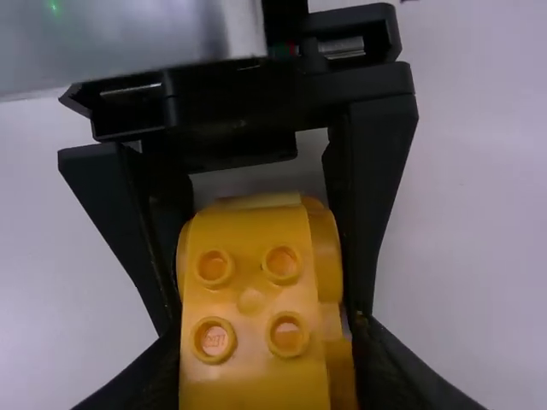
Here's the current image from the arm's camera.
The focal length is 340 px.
What's the planar correction from the current tool axis to the yellow Lego taxi assembly near (249, 324)? Measure in centimeters. Tell me briefly.
You'd go 0.6 centimetres left and 1.3 centimetres up.
